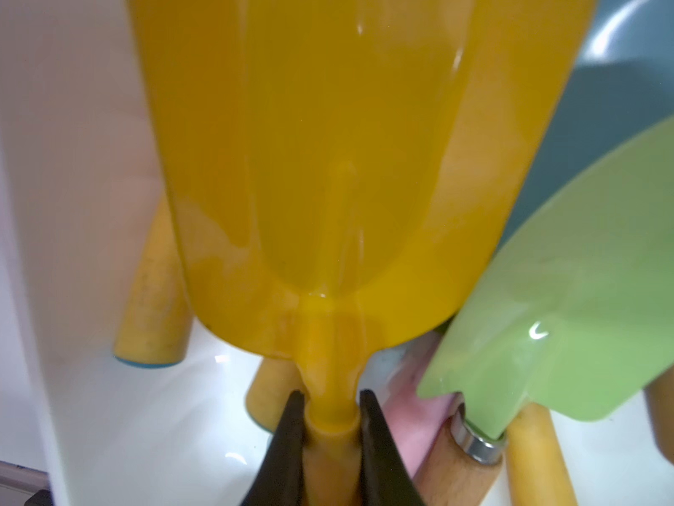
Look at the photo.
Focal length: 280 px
From where this photo was taken, how far away is the surface at x=100, y=453?
Answer:
10.4 cm
I need to know: is the surface at x=546, y=484 over 5.2 cm from the camera?
Answer:
yes
Are the camera and the surface at x=35, y=342 separated by more than 4 cm?
Answer:
yes
What's the depth to the surface at x=86, y=21?
Answer:
9.0 cm
From this vantage point, how far off is the surface at x=449, y=467?
Answer:
11.3 cm
What's the distance to the surface at x=54, y=58 from the camera position?
Answer:
8.3 cm
what is distance of the surface at x=94, y=294 to the camera
Answer:
9.9 cm
